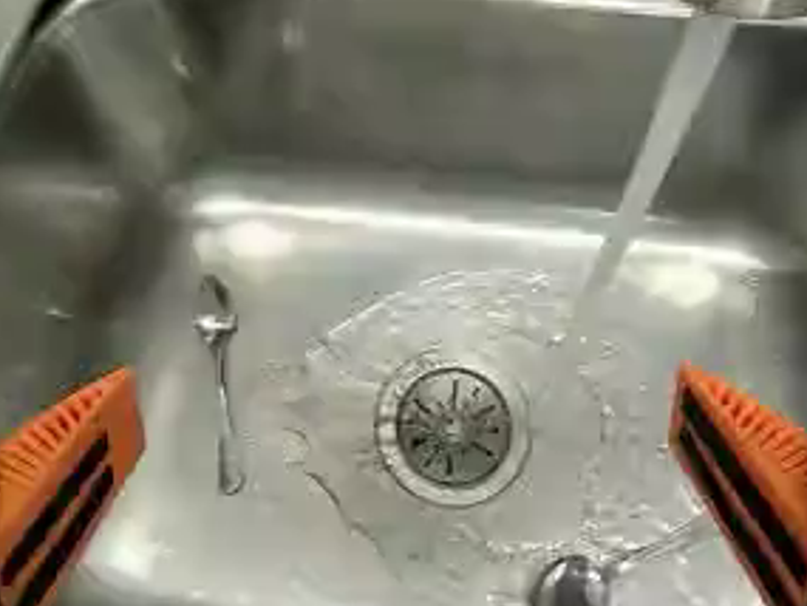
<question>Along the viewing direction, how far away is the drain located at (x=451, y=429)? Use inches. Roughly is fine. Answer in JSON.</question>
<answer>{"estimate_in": 20}</answer>
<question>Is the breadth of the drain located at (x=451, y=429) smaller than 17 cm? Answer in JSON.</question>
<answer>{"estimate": true}</answer>
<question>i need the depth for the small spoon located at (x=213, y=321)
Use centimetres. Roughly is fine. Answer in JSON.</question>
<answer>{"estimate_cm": 52}</answer>
